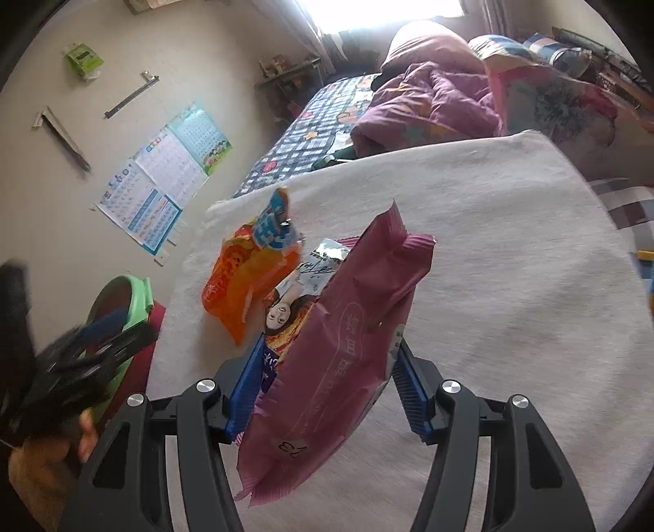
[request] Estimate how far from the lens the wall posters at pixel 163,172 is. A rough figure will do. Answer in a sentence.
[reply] From where the picture was taken, the wall posters at pixel 163,172 are about 1.35 m away.
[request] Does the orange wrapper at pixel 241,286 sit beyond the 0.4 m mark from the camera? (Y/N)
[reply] N
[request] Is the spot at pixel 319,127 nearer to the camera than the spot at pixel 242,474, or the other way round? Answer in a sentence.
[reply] When the spot at pixel 242,474 and the spot at pixel 319,127 are compared by distance to the camera, the closer is the spot at pixel 242,474.
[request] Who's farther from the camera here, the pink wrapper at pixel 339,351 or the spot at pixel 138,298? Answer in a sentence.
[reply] Ranking the pink wrapper at pixel 339,351 and the spot at pixel 138,298 by depth, the farther comes out as the spot at pixel 138,298.
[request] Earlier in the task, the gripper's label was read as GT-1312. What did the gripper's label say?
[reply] GT-1312
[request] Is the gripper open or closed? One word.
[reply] Open
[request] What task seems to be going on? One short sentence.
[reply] The gripper seems to be picking up snack wrappers from a cloth-covered surface.
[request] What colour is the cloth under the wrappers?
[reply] Off-white
